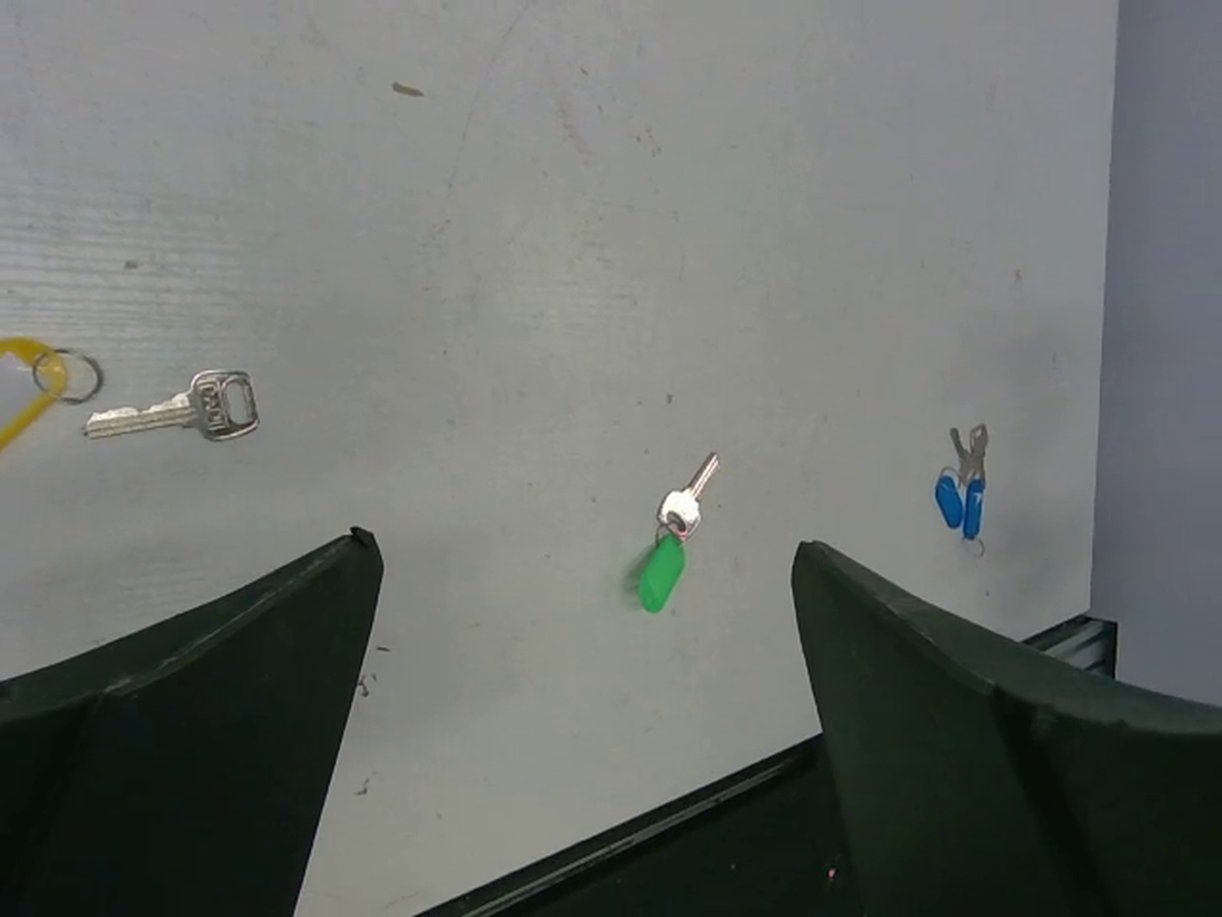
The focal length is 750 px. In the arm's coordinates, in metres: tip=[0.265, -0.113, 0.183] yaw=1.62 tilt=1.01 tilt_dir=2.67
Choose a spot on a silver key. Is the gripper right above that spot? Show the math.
Silver key: pixel (680, 507)
Spot straight below the gripper: (318, 490)
Offset right in the picture ≈ 0.186 m
Offset up in the picture ≈ -0.018 m
Picture right, in the arm's axes = (cos(yaw), sin(yaw)) = (cos(1.62), sin(1.62)) = (-0.049, 0.999)
Picture up, in the arm's axes = (-sin(yaw), cos(yaw)) = (-0.999, -0.049)
Move = offset right · picture right + offset up · picture up = 0.186 · (-0.049, 0.999) + (-0.018) · (-0.999, -0.049) = (0.009, 0.187) m
Goal = tip + move = (0.265, -0.113) + (0.009, 0.187) = (0.274, 0.074) m
Distance to move = √(0.009² + 0.187²) = 0.187 m
Lined up (within 0.02 m)? 0.187 ≥ 0.02, so no
